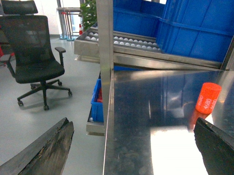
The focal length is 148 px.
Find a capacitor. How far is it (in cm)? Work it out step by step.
Position in the image: (208, 98)
Opposite edges: (203, 113), (213, 83)
Apparent span = sqrt((213 - 203)^2 + (113 - 83)^2) = 32 px
Physical span: about 9.3 cm
Depth = focal length * physical span / apparent span = 148 * 9.3 / 32 = 43.0 cm
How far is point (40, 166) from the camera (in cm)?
6.8
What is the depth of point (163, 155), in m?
0.306
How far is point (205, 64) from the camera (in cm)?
77.2
